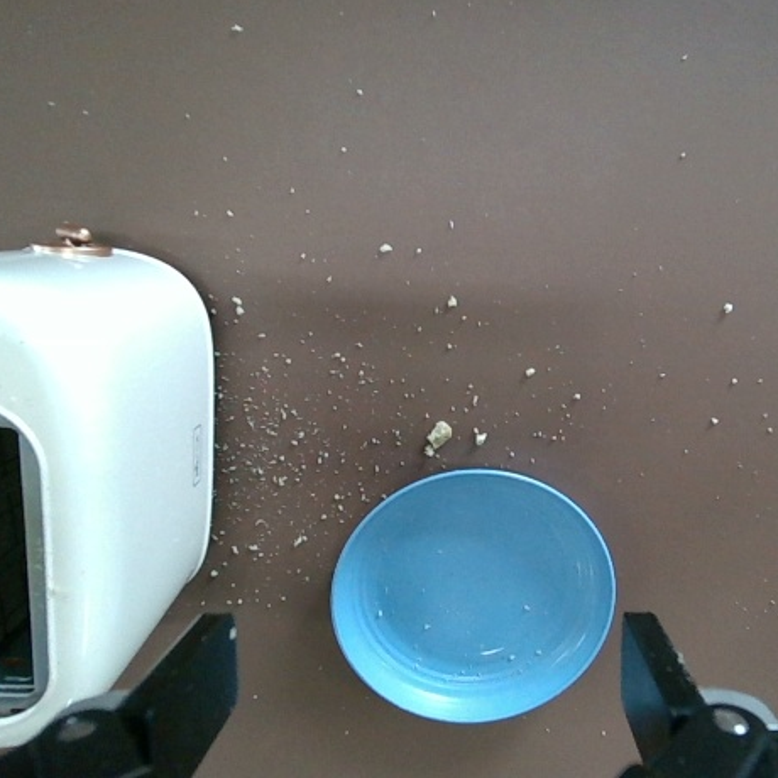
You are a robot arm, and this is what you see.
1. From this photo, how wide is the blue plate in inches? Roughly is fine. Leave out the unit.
8
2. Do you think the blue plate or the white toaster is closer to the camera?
white toaster
